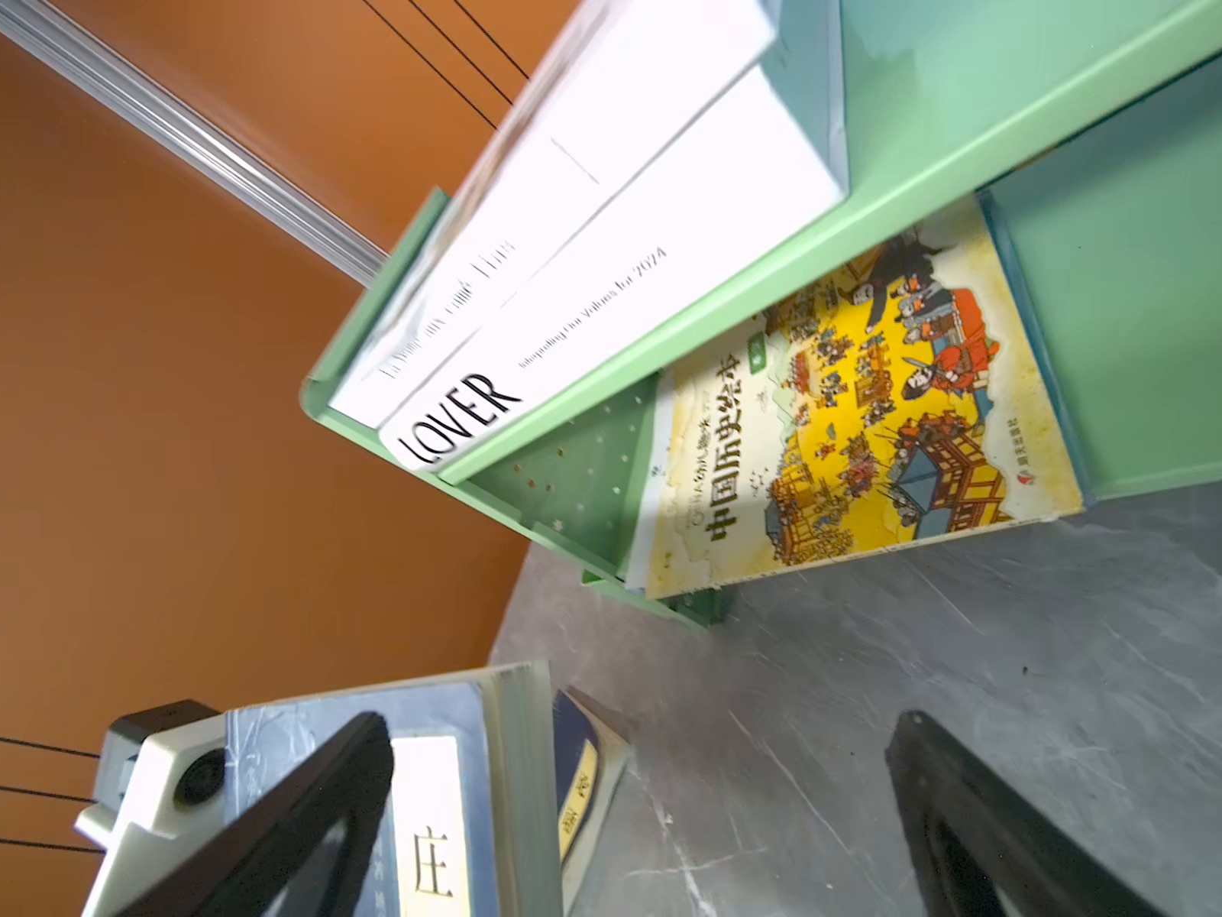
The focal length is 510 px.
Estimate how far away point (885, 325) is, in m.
0.29
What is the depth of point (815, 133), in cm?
13.2
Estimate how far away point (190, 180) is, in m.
0.66
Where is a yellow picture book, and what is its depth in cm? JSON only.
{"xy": [861, 428], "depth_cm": 28.0}
